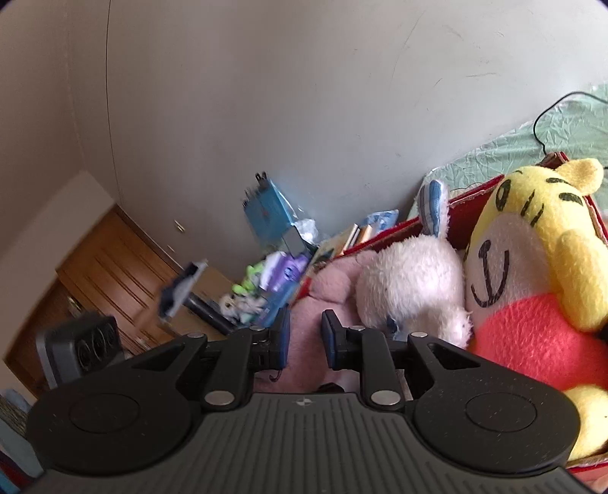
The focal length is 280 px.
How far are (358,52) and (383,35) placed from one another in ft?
0.22

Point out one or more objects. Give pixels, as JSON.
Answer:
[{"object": "pink plush", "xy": [326, 288]}, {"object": "white bunny", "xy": [414, 281]}]

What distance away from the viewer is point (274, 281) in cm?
80.2

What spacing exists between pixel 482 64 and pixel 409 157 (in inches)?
11.28

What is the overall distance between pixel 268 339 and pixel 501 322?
0.11 meters

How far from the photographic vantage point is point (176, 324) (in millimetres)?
1080

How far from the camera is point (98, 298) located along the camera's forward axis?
2.05 meters

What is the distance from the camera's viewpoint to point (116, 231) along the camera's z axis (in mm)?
2267

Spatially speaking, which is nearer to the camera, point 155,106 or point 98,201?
point 155,106

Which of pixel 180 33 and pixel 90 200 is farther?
pixel 90 200

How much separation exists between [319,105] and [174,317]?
0.98m

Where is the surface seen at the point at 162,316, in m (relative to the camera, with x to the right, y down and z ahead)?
(-0.630, 0.313, 1.107)

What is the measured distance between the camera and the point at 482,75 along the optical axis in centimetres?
37.7

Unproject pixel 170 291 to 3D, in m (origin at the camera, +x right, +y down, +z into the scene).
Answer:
(-0.647, 0.217, 1.229)

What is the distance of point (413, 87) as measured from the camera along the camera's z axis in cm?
47.6

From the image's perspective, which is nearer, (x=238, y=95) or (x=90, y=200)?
(x=238, y=95)

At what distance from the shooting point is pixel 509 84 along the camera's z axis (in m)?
0.36

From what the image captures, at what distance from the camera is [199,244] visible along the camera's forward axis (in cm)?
170.2
